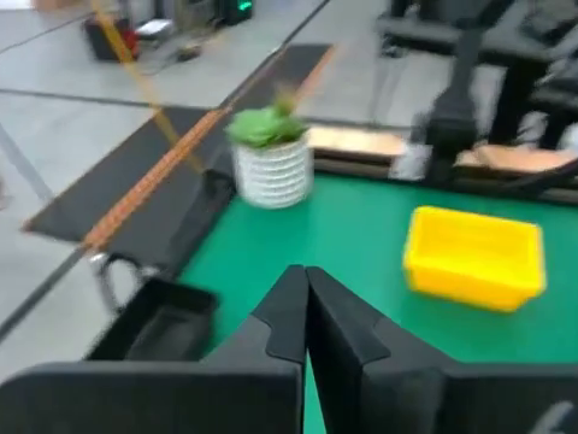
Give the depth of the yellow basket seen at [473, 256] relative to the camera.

Somewhere near 0.588 metres.

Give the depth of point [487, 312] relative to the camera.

Somewhere near 0.528 metres.

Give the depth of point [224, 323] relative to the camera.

Somewhere near 0.541 metres.

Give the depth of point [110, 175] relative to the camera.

Somewhere near 2.453 metres.

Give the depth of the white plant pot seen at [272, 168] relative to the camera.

Somewhere near 0.654 metres.

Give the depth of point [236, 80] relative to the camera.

Somewhere near 3.485 metres.

